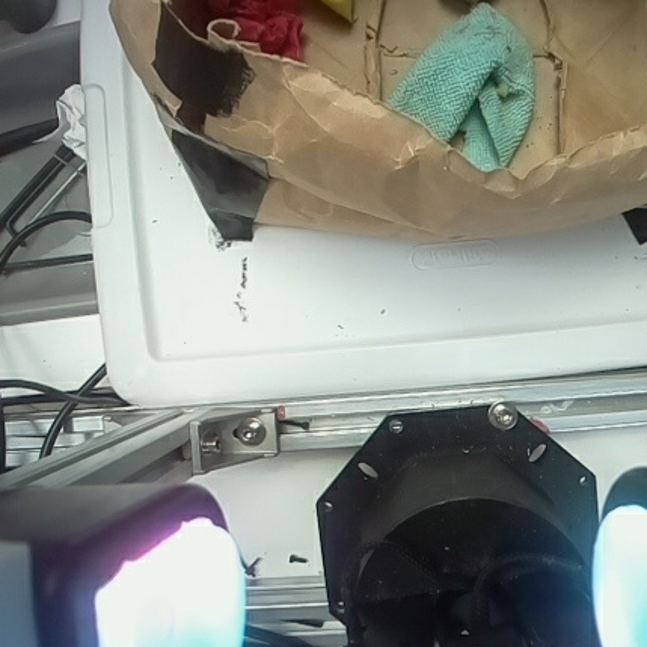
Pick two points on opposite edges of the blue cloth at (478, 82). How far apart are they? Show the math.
True span ≈ 6.8 cm
Opposite edges: (428, 47), (530, 119)
Apparent span = sqrt((530 - 428)^2 + (119 - 47)^2) = 125 px
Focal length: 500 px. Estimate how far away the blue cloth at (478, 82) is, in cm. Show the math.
Depth = focal length * true span / apparent span = 500 * 6.8 / 125 = 27.2 cm
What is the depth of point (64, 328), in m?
0.33
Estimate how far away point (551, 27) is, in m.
0.28
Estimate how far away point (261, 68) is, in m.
0.16
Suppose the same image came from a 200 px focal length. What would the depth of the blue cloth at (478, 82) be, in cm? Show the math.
Depth = focal length * true span / apparent span = 200 * 6.8 / 125 = 10.9 cm
